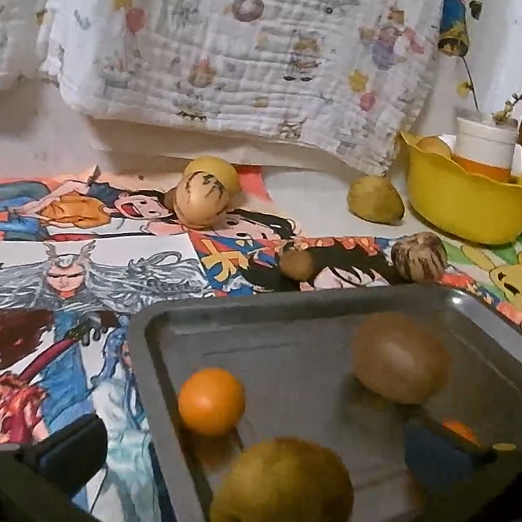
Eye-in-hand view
For my lab report, what is the width of the small orange fruit near x=211, y=398 in centimetres?
About 3.3 cm.
depth check: the yellow fruit near x=207, y=163 vs the metal tray, which is farther
The yellow fruit.
Estimate the real-world distance between the yellow fruit near x=207, y=163 and the metal tray near x=284, y=345. (Unit: centimetres)
About 25.2 cm.
